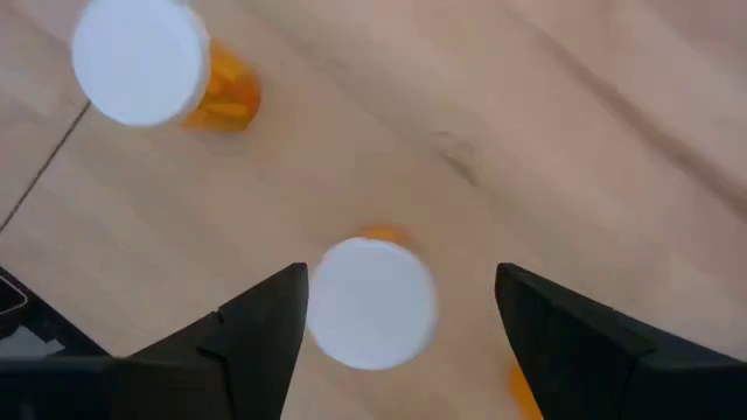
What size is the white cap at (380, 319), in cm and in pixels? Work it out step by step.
Actual size ≈ 4.5 cm
Endpoints: (336, 245), (405, 361)
Apparent size = √((405 − 336)² + (361 − 245)²) = 135 px
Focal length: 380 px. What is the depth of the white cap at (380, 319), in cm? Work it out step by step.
Distance from the camera = focal length × actual size / apparent size = 380 × 4.5 / 135 = 12.7 cm
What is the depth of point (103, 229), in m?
0.20
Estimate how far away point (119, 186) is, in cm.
19.8
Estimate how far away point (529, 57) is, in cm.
22.0
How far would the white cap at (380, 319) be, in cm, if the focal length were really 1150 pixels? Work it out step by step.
Distance from the camera = focal length × actual size / apparent size = 1150 × 4.5 / 135 = 38.3 cm
